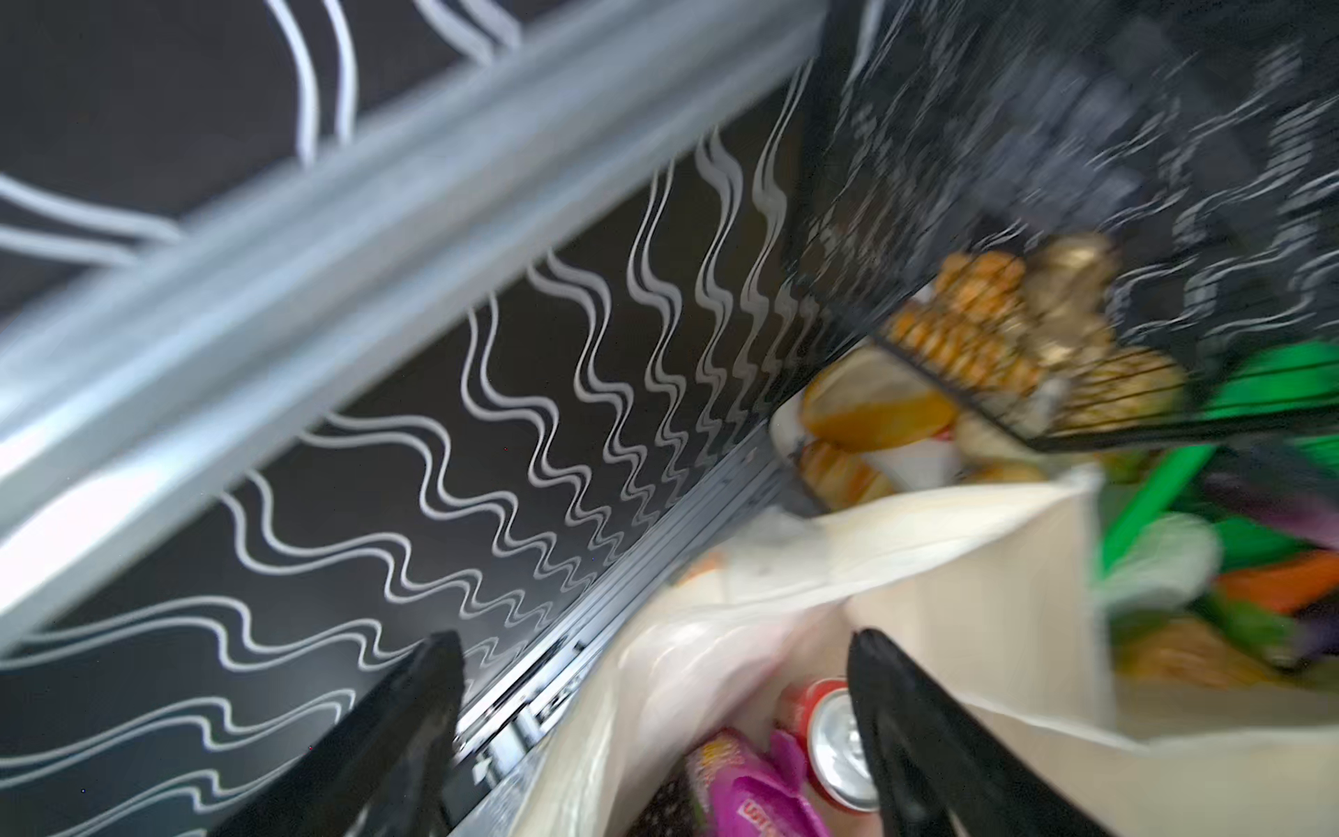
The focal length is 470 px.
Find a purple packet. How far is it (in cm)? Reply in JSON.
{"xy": [750, 800], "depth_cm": 25.7}
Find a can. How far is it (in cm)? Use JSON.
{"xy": [816, 713], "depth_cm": 27.8}
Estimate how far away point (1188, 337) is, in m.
0.440
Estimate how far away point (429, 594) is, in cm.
24.5
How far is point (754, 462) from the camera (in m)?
0.490
